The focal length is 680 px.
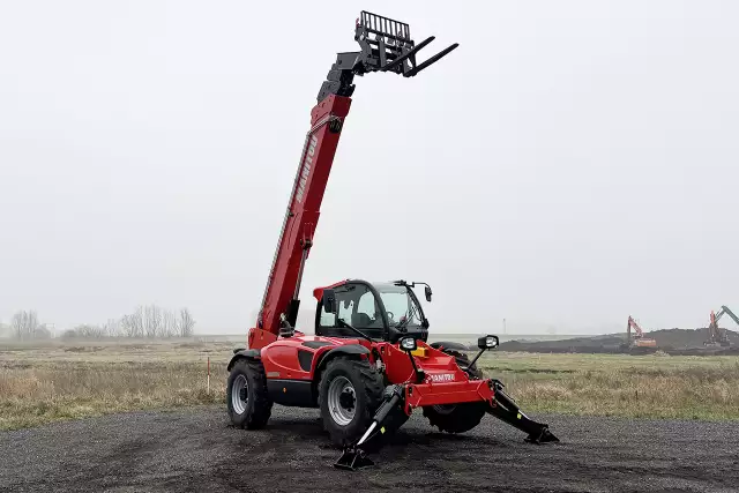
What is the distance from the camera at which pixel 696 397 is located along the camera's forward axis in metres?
16.5

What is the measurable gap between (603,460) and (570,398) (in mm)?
8799

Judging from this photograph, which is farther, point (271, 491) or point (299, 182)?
point (299, 182)

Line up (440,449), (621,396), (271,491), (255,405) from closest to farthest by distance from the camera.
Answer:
(271,491) → (440,449) → (255,405) → (621,396)

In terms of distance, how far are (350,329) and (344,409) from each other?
1455mm

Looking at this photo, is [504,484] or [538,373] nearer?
[504,484]

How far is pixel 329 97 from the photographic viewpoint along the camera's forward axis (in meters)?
12.4

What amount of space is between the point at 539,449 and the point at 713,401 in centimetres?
869

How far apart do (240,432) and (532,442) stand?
4997mm

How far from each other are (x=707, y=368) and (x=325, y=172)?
27.0m

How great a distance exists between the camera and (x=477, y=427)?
1234cm

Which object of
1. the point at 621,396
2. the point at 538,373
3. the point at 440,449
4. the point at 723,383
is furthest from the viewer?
the point at 538,373

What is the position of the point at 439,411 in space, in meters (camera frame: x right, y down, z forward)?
(1.17, 2.76, 11.30)

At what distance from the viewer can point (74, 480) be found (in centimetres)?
821

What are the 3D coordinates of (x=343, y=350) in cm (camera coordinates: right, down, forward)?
(-38, 152, 984)

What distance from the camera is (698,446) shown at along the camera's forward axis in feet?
31.9

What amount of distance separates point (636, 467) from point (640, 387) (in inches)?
465

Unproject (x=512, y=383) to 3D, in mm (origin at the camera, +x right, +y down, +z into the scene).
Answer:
(4597, 4429, 21766)

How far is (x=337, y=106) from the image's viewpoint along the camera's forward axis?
40.5ft

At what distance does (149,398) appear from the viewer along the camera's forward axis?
17.7 m

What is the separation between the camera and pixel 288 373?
11289 mm

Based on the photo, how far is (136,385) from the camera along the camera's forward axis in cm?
2125

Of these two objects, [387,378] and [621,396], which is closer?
[387,378]
